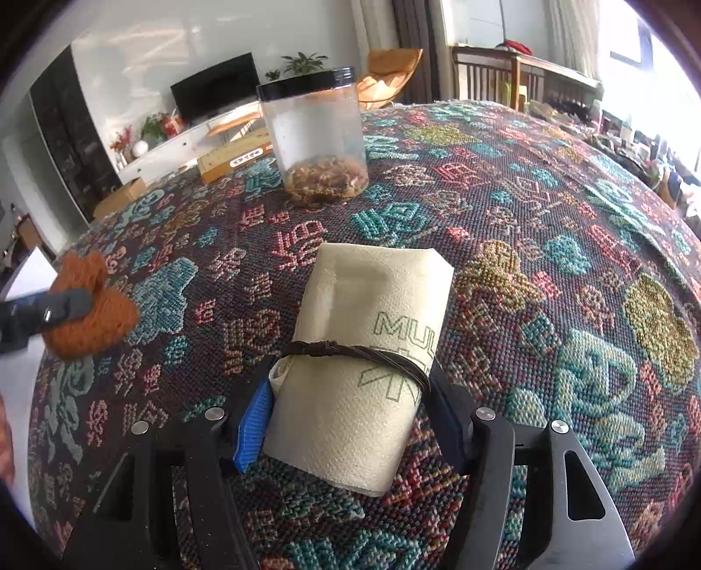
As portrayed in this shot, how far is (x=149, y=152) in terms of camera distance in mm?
1975

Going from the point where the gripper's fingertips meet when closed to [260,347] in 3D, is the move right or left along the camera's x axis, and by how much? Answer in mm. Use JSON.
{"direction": "left", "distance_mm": 51}

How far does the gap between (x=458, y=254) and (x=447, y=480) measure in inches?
5.17

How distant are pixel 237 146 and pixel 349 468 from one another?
47.0 cm

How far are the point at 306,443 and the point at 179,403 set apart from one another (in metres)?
0.101

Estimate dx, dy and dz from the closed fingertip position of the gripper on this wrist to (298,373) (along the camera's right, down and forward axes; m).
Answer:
(-0.019, -0.006, -0.033)

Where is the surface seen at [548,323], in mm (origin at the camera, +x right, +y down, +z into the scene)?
(113, 19, 120)

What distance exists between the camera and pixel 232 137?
2183 millimetres

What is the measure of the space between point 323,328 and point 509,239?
0.504 ft

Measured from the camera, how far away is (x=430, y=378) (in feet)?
0.300

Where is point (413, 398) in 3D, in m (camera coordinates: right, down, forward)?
(0.024, 0.039, 0.090)

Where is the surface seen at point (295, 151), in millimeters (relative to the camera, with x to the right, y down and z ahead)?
(-44, -119, 207)

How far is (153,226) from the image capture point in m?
0.303

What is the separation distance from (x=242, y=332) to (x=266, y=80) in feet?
9.484

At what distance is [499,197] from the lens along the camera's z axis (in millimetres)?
209

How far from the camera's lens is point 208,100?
1.938 m

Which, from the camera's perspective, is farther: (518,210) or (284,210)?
(284,210)

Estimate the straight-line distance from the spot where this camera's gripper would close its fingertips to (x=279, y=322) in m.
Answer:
0.053

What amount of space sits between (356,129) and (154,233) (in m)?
0.283

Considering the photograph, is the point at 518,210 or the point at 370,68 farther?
the point at 370,68

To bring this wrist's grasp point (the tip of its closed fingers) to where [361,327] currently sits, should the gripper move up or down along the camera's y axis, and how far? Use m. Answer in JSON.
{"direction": "up", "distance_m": 0.023}

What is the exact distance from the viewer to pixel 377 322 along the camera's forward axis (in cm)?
10.0

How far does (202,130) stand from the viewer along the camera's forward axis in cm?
203.4

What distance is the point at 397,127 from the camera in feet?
1.204

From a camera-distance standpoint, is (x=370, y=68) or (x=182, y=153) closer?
(x=370, y=68)

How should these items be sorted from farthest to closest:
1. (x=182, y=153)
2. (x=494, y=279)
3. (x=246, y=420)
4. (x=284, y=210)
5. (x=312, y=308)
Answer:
(x=182, y=153), (x=284, y=210), (x=494, y=279), (x=312, y=308), (x=246, y=420)

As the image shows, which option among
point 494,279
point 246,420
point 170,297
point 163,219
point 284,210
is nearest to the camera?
point 246,420
